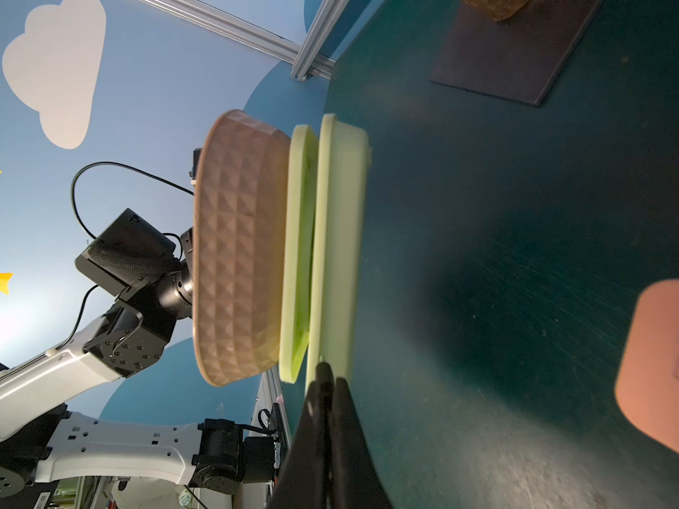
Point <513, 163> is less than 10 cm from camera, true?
Nope.

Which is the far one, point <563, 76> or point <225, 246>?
Point <563, 76>.

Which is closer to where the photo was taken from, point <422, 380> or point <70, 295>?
Point <422, 380>.

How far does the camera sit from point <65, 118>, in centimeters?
57.8 cm.

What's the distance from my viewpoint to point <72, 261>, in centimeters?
63.8 cm.

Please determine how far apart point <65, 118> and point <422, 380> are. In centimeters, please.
84.0 cm.

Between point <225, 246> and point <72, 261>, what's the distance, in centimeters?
78.7 cm.

